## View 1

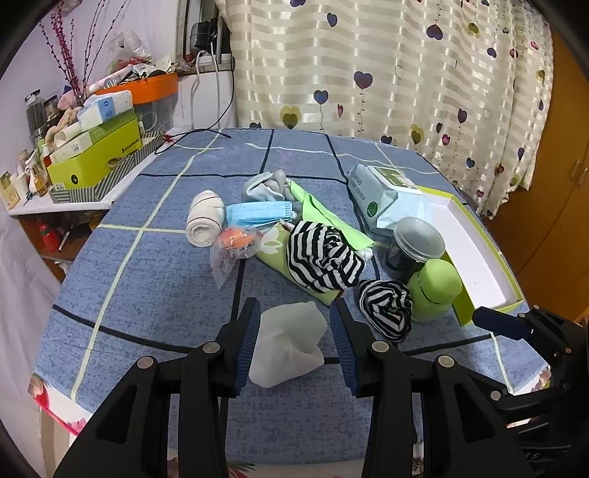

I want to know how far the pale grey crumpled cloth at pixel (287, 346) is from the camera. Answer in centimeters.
Approx. 15.9 cm
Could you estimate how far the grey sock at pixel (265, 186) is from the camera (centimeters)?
Approx. 27.7 cm
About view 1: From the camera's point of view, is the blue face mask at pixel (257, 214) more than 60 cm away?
No
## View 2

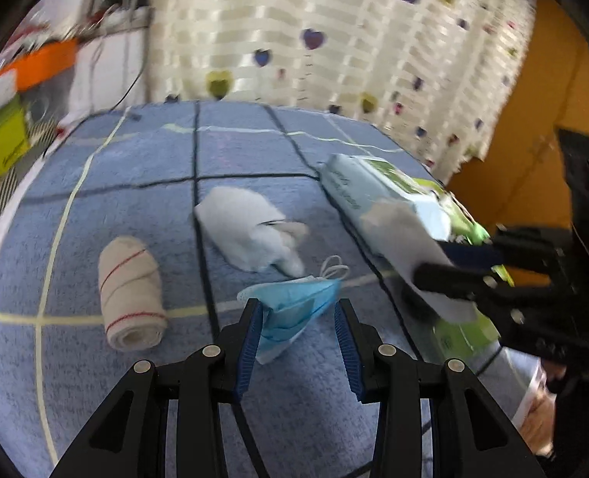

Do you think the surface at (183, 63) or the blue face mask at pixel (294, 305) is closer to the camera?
The blue face mask at pixel (294, 305)
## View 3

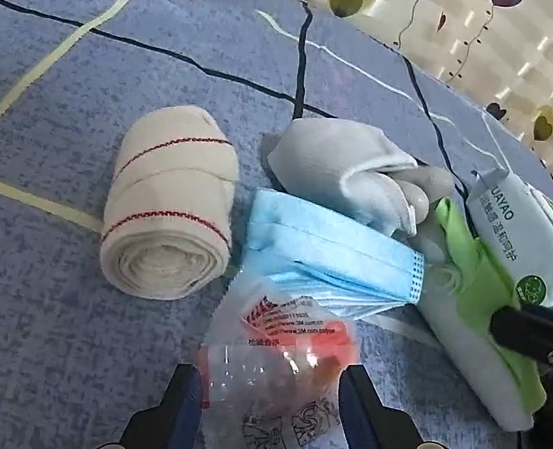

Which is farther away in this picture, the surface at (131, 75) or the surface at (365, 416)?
The surface at (131, 75)
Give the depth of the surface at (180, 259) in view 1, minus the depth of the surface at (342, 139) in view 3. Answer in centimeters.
6.7 cm
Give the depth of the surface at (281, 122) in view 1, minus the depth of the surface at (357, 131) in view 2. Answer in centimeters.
9.1 cm
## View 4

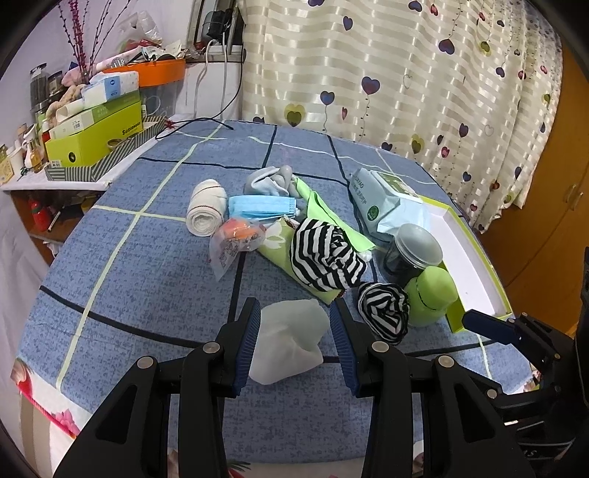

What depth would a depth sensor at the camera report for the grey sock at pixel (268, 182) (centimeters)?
Approx. 27.0 cm
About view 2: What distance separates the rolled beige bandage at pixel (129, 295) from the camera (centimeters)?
Approx. 11.4 cm
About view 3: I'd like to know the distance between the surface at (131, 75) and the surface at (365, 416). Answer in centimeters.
Approx. 22.5 cm
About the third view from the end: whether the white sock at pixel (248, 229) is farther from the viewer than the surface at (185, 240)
No
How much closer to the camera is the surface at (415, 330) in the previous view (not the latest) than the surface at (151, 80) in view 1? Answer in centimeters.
21.4 cm
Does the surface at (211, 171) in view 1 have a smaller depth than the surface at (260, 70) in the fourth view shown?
Yes
